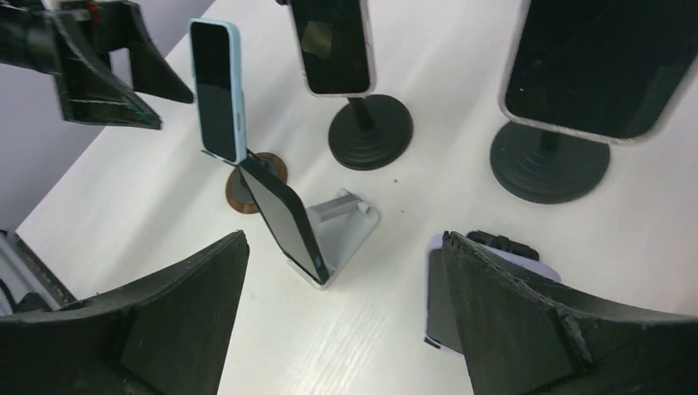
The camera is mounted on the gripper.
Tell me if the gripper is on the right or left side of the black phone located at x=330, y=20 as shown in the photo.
right
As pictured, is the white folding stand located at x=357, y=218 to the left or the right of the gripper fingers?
right
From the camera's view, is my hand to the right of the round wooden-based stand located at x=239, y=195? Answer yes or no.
yes
